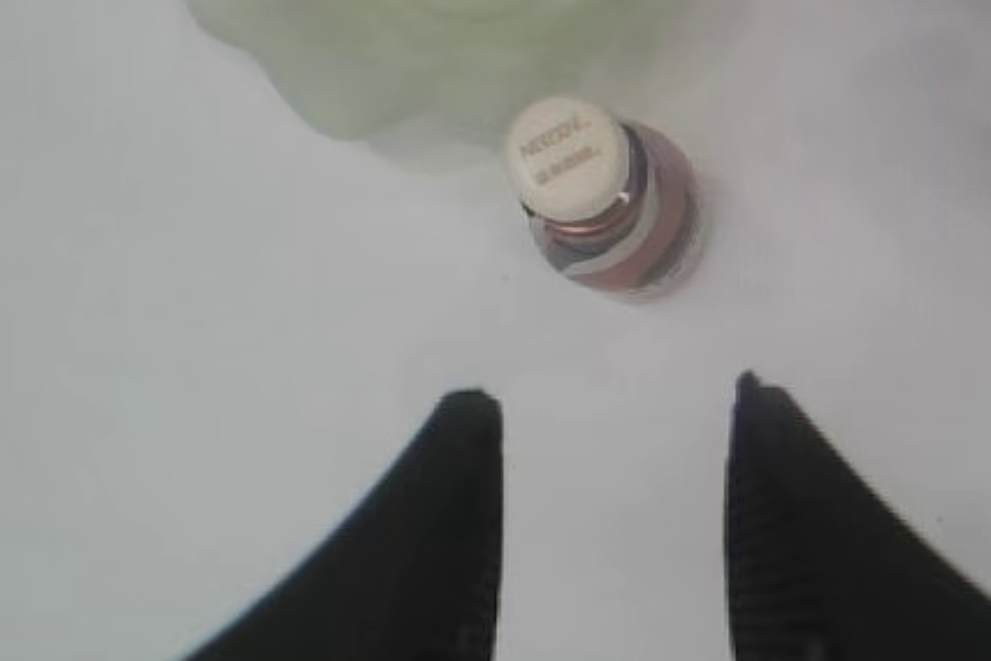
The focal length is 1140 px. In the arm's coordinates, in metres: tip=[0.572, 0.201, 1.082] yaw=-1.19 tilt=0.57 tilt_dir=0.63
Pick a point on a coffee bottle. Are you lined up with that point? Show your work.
Coffee bottle: pixel (604, 198)
Going straight down, the gripper lands at: (733, 403)
Offset right in the picture ≈ -0.026 m
Offset up in the picture ≈ 0.054 m
Picture right, in the arm's axes = (cos(yaw), sin(yaw)) = (cos(-1.19), sin(-1.19)) = (0.372, -0.928)
Picture up, in the arm's axes = (-sin(yaw), cos(yaw)) = (0.928, 0.372)
Move = offset right · picture right + offset up · picture up = -0.026 · (0.372, -0.928) + 0.054 · (0.928, 0.372) = (0.040, 0.044) m
Goal = tip + move = (0.572, 0.201) + (0.040, 0.044) = (0.612, 0.245) m
Distance to move = √(0.040² + 0.044²) = 0.059 m
Lined up (within 0.02 m)? 0.059 ≥ 0.02, so no
